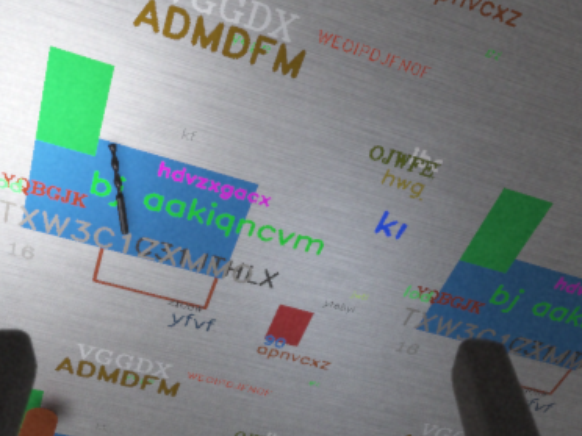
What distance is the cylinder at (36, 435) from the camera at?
Around 539 millimetres
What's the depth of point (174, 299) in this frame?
Around 501 millimetres
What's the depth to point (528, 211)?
Around 464 millimetres
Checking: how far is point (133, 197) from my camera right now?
Around 454 millimetres
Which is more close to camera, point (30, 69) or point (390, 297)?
Point (30, 69)
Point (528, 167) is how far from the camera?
Around 446 millimetres
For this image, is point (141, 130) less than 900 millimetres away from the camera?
Yes
